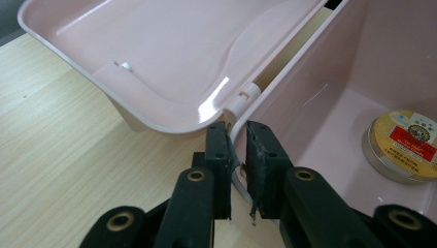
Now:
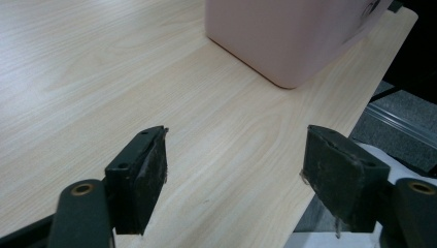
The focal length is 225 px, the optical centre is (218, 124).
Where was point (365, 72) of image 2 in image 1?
out of view
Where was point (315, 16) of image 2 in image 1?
out of view
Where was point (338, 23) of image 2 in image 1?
out of view
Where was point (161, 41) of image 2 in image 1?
hidden
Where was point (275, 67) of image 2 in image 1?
out of view
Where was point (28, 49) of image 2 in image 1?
out of view
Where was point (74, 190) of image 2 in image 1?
on the gripper
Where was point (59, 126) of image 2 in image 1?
out of view
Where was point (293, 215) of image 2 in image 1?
out of view
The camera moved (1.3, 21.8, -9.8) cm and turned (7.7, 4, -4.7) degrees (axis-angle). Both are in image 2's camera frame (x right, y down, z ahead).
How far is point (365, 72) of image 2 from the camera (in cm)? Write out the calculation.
Same point in image 1: out of view, so can't triangulate
Depth ≈ 27.6 cm
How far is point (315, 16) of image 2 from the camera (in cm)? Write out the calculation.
Same point in image 1: out of view, so can't triangulate
Depth ≈ 18.2 cm
